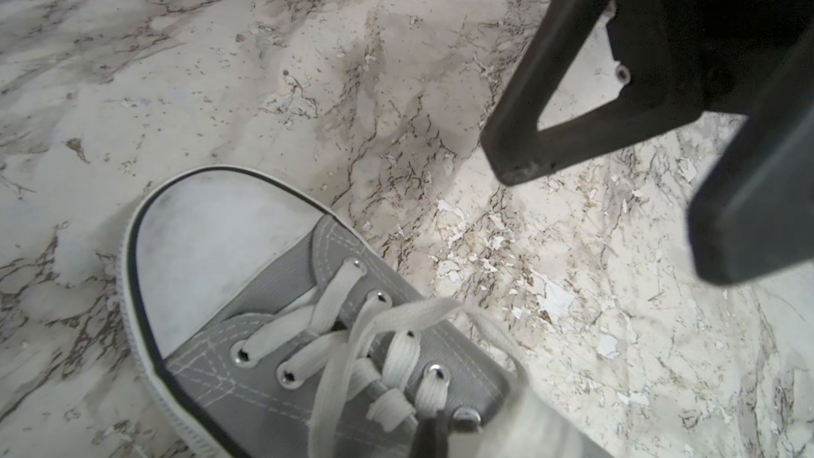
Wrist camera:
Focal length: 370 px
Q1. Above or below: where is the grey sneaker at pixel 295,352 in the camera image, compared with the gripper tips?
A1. Above

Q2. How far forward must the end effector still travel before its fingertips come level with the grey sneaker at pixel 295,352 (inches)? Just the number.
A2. 1.2

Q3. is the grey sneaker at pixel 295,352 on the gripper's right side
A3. No

